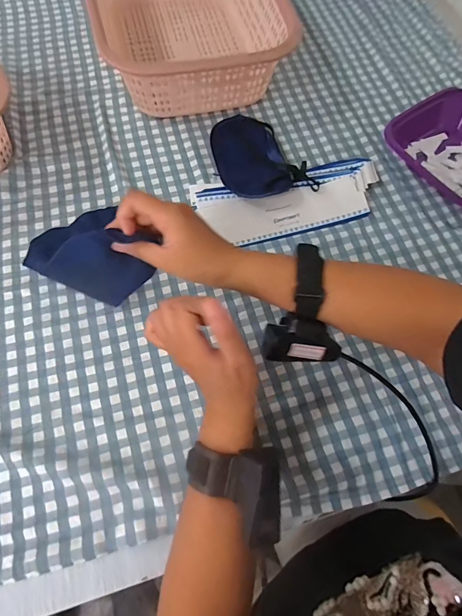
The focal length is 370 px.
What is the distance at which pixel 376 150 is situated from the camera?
1.795 ft

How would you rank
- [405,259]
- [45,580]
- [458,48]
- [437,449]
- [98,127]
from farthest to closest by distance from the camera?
[458,48] → [98,127] → [405,259] → [437,449] → [45,580]

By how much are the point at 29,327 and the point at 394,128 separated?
54.2cm

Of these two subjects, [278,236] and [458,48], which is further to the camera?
[458,48]

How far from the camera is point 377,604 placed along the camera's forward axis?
312 millimetres

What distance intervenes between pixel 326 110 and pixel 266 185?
205 mm

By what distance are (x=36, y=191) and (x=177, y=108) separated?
0.23 m

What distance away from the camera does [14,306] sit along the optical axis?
425 mm

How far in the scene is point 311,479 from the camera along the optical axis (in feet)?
1.24

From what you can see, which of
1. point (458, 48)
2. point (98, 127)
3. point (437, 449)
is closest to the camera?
point (437, 449)

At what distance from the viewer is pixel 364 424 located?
0.40m

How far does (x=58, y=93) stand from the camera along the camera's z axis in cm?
55.3

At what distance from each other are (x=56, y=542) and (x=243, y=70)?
0.58 m

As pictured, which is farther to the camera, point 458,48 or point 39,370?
point 458,48

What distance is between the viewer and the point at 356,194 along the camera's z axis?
499mm

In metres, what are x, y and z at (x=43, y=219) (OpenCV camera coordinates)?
(-0.245, -0.116, 0.471)

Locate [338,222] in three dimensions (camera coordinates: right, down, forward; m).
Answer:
(0.143, -0.115, 0.495)

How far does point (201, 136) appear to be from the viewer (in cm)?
53.7

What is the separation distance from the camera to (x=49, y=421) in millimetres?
383

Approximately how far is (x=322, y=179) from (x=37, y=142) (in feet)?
1.34

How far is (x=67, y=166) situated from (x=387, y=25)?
2.023 ft

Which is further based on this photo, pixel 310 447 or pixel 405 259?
pixel 405 259

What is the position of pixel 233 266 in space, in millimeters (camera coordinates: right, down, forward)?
(2, -38, 331)
